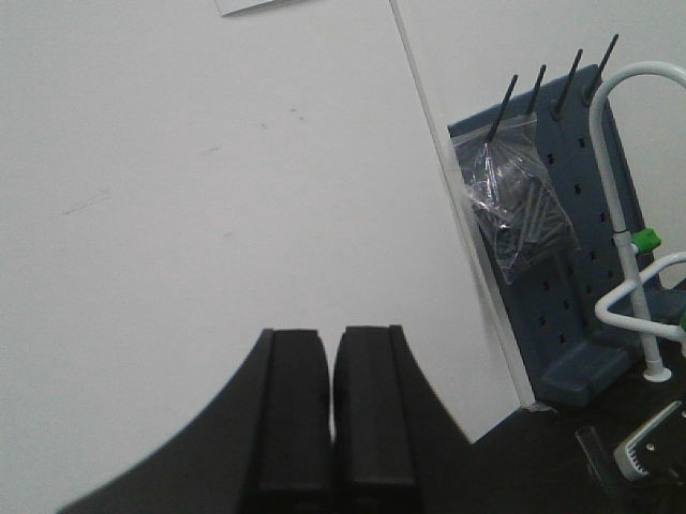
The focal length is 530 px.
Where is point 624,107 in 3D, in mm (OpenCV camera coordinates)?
(620, -263, 1124)

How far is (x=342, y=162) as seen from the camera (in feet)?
2.81

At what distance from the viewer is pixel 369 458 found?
77mm

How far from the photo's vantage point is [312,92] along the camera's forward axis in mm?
833

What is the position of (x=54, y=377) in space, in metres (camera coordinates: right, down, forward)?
(-0.340, 0.179, 0.657)

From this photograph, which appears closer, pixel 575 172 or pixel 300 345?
pixel 300 345

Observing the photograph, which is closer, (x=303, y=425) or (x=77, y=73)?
(x=303, y=425)

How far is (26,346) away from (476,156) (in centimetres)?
74.7

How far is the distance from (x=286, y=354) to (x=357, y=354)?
0.01 metres

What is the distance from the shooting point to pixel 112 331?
27.12 inches

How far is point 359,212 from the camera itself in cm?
86.6

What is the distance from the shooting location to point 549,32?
1.05m

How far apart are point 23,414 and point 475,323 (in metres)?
0.72

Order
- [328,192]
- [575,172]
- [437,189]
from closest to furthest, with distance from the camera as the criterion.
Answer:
[328,192]
[437,189]
[575,172]

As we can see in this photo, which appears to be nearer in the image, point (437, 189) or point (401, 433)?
point (401, 433)

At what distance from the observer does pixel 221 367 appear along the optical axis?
75.6cm

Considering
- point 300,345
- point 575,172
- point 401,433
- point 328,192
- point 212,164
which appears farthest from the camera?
point 575,172

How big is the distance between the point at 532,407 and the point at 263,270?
602mm

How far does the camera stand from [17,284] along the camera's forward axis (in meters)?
0.64

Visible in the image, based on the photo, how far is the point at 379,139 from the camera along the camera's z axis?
0.89 meters

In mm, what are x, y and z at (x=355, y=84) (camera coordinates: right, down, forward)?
(41, -244, 869)

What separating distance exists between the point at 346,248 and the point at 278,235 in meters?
0.12

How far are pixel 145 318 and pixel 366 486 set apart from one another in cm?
68.8
